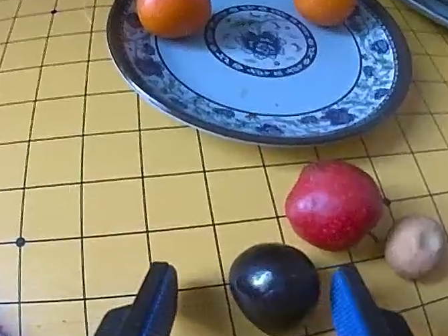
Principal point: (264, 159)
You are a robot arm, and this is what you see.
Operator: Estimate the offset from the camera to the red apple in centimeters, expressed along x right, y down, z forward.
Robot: 2.5, 1.2, 12.5
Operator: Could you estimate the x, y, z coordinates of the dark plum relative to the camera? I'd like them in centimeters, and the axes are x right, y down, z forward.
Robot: 0.7, 3.3, 11.0
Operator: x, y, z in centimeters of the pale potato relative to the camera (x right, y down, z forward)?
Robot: 5.5, 2.7, 12.9
